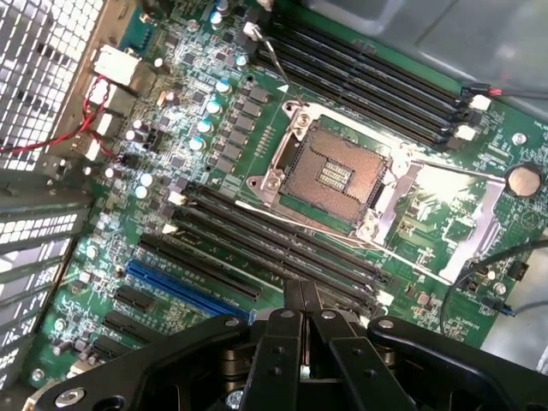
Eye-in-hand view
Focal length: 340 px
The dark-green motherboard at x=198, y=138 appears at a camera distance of 220 mm.
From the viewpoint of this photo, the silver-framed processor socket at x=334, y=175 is 226 mm away.
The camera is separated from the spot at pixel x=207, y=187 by 226 mm.
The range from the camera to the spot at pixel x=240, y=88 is 226 mm.
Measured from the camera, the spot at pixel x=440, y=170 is 223 mm away.
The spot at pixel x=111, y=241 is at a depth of 236 mm.
